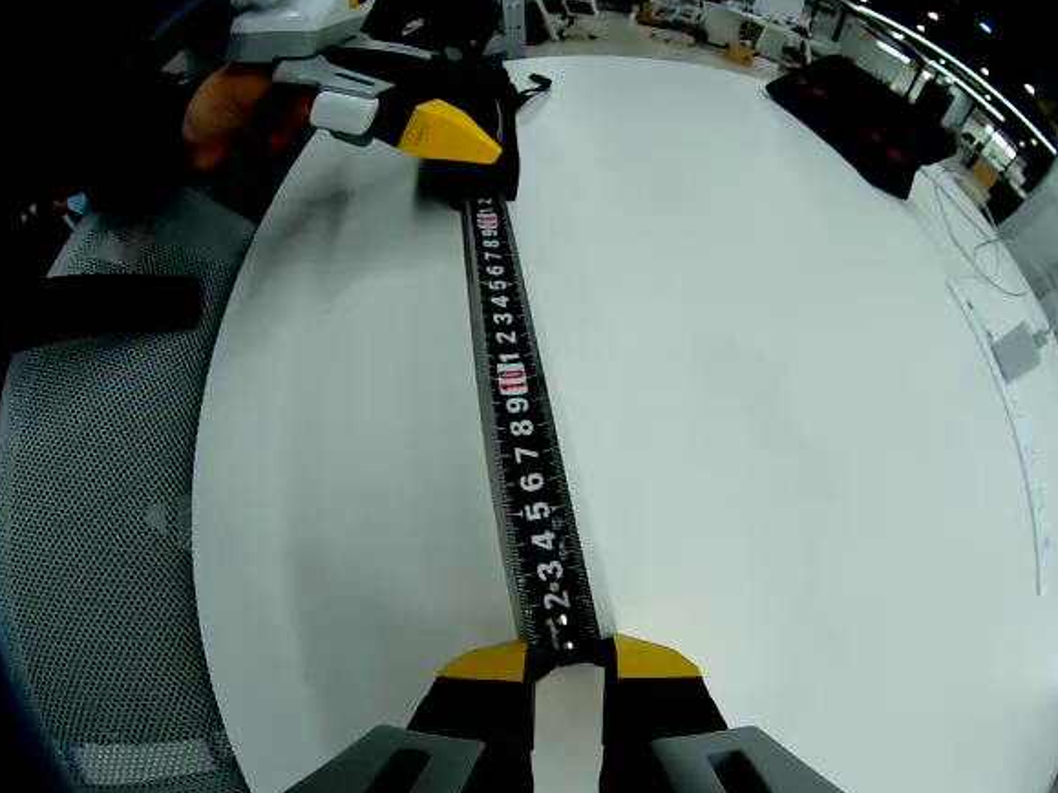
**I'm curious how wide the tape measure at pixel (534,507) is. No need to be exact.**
approx. 1 in

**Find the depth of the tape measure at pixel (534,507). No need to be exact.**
approx. 5 in

